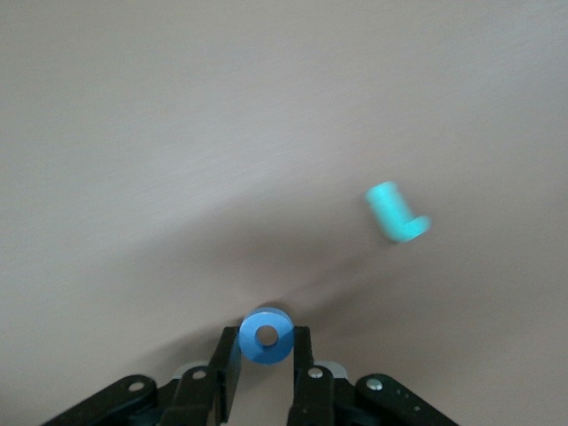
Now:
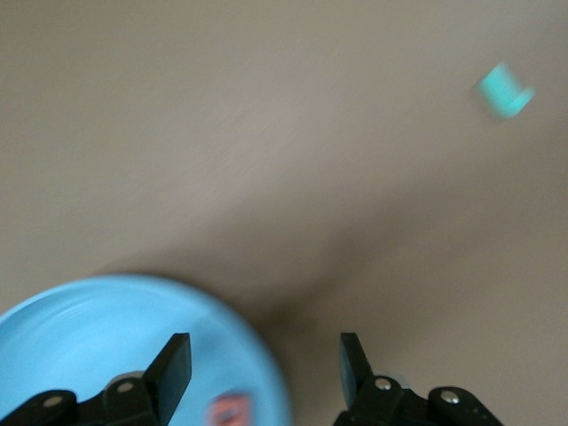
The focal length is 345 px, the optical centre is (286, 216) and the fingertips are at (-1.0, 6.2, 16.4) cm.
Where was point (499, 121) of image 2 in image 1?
[392, 241]
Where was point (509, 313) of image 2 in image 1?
out of view
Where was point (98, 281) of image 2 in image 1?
out of view
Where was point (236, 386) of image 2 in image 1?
out of view
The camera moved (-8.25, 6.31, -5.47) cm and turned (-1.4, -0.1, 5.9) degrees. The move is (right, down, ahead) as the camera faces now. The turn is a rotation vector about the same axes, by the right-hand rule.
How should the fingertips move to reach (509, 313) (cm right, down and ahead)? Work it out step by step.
In image 1: out of view, so can't triangulate
Depth ≈ 24.2 cm
Right of the camera ≈ 15.8 cm
Down from the camera ≈ 6.9 cm
From the fingertips = (right, down, depth) − fingertips = (15.8, 6.9, 24.2) − (-1.0, 6.2, 16.4) = (16.8, 0.7, 7.8) cm
Between the fingers? no
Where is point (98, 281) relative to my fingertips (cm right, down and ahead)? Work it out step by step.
In image 1: out of view, so can't triangulate
Depth ≈ 19.9 cm
Right of the camera ≈ -11.0 cm
Down from the camera ≈ 3.8 cm
From the fingertips = (right, down, depth) − fingertips = (-11.0, 3.8, 19.9) − (-1.0, 6.2, 16.4) = (-10.0, -2.4, 3.5) cm
Between the fingers? no
